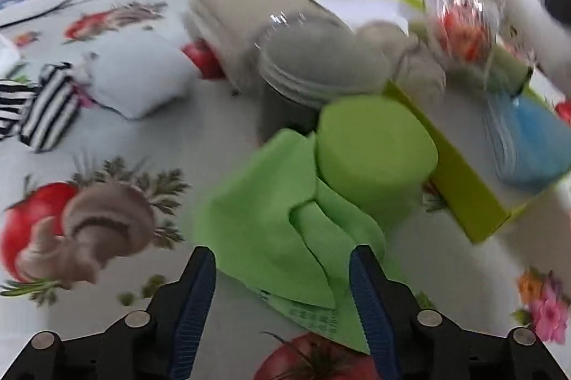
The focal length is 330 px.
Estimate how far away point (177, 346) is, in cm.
7.0
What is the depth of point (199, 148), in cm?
19.5
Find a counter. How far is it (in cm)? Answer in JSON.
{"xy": [10, 137], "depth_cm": 18.6}
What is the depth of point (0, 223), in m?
0.14
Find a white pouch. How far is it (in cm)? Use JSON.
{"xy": [140, 77], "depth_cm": 18.4}
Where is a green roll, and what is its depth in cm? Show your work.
Position in the image: (376, 153)
Edge pixels: (321, 111), (420, 186)
Span in the image = √((420 − 321)² + (186 − 111)²) = 124 px
Actual span ≈ 4.9 cm
Depth = focal length × actual span ÷ span in the image = 330 × 4.9 ÷ 124 = 13.0 cm
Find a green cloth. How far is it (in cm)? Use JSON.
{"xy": [276, 218], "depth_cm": 13.6}
